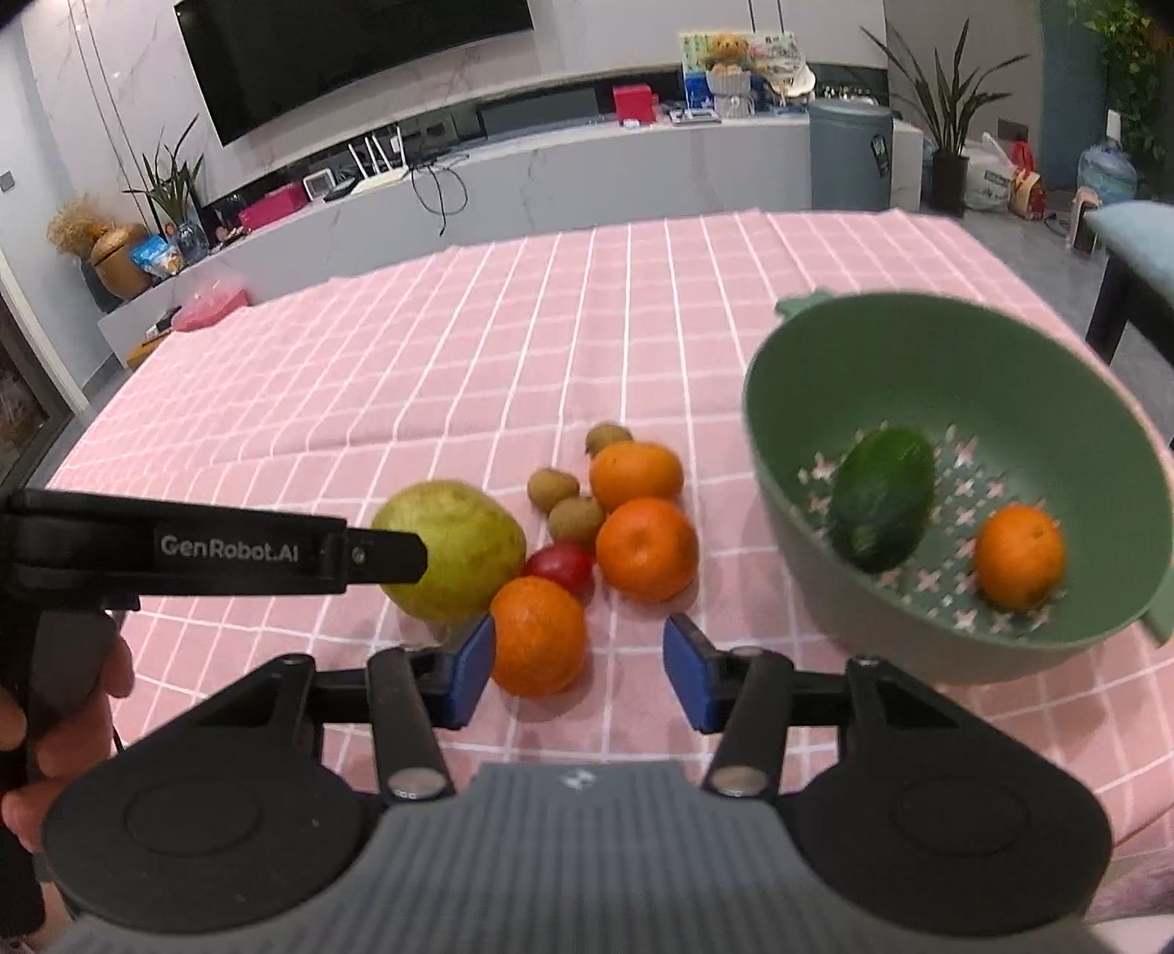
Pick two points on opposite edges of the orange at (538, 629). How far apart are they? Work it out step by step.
True size: about 4.6 cm
Endpoints: (537, 577), (541, 696)
Size in the image = sqrt((541 - 537)^2 + (696 - 577)^2) = 119 px
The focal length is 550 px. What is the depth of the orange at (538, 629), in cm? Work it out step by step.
Depth = focal length * true size / size in the image = 550 * 4.6 / 119 = 21.3 cm
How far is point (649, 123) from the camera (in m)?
1.416
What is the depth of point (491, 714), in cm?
21.5
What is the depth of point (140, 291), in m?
1.712
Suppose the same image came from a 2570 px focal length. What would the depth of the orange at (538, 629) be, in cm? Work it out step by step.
Depth = focal length * true size / size in the image = 2570 * 4.6 / 119 = 99.3 cm
